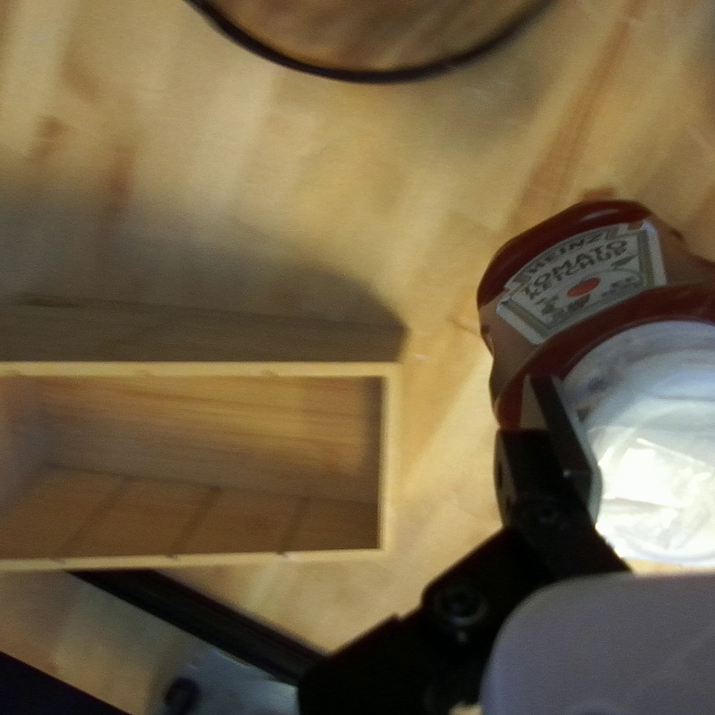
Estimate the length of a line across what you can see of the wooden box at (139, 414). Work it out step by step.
Physical span ≈ 15.1 cm
Endpoints: (138, 307), (141, 567)
Span in pixels = √((141 - 138)² + (567 - 307)²) = 260 px
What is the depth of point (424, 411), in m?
0.434
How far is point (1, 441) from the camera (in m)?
0.425
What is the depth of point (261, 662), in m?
0.519
